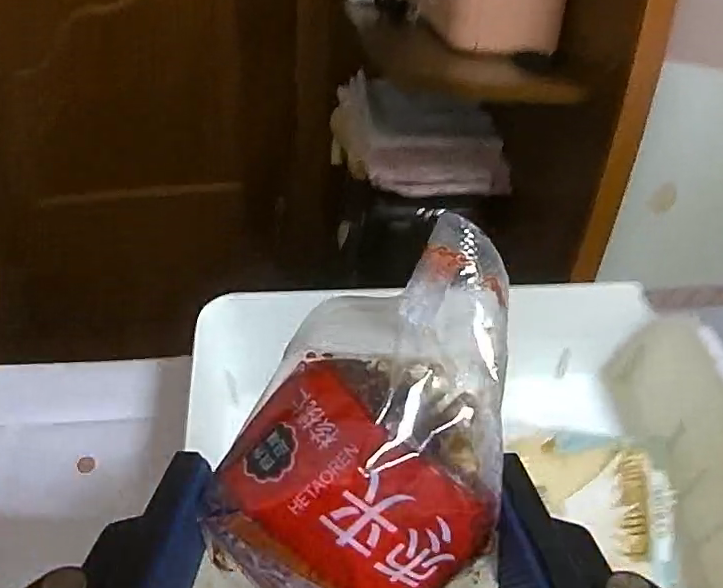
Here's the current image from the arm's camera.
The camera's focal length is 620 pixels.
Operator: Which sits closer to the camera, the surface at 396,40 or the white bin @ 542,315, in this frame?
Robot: The white bin @ 542,315.
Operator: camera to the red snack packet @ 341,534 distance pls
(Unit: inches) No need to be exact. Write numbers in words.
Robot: Four inches.
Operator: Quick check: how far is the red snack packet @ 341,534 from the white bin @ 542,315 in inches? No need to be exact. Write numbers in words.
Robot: Thirteen inches.
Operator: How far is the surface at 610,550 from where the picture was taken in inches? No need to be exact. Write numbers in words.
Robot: Twelve inches.
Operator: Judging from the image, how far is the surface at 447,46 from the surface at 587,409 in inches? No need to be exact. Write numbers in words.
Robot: Twenty-six inches.
